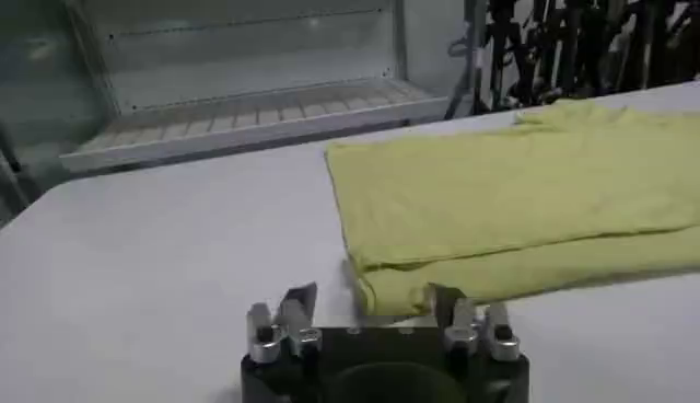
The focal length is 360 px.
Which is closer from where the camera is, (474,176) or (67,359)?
(67,359)

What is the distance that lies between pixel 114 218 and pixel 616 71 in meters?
1.581

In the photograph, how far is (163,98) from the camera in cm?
109.3

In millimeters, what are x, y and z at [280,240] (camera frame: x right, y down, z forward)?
(-60, 29, 309)

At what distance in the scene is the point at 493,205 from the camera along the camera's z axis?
0.326 m

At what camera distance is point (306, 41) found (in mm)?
1124

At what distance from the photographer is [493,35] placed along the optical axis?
3.384ft

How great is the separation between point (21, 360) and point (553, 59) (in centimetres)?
130.4

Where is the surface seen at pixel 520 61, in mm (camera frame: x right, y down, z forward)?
(455, -388, 966)

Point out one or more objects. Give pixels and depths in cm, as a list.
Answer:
- T-shirt [513,198]: 33.3 cm

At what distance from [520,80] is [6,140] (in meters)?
1.161

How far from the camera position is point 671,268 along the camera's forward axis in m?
0.238

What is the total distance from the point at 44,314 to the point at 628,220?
17.54 inches

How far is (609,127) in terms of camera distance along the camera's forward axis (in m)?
0.470

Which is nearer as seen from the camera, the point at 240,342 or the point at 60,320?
the point at 240,342

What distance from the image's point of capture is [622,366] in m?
0.181

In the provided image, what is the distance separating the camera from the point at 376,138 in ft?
1.689

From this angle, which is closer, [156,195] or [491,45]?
[156,195]
